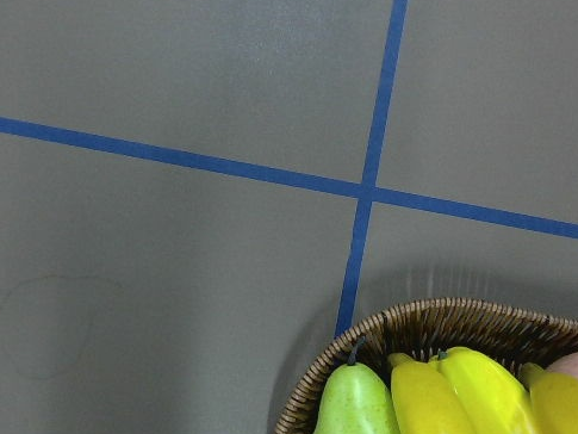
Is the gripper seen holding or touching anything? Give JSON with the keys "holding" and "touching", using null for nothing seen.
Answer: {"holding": null, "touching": null}
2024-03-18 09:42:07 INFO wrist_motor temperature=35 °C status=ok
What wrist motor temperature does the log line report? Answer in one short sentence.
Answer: The wrist motor temperature is 35 °C.
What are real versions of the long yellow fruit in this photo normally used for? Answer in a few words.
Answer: Eating as food
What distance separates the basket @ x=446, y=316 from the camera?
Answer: About 34.6 cm.
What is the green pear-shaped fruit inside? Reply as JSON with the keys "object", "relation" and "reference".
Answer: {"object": "green pear", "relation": "in", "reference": "woven basket"}
